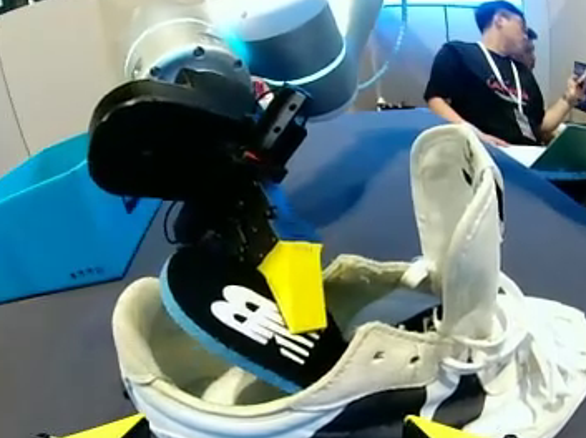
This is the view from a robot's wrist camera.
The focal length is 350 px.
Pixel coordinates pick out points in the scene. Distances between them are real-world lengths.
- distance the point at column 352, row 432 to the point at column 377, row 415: 1.2 centimeters.
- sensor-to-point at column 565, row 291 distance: 26.0 centimeters.
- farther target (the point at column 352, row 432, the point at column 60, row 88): The point at column 60, row 88.
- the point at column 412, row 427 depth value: 9.0 centimeters.
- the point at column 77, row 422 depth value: 19.9 centimeters.
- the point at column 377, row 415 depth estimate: 11.8 centimeters.
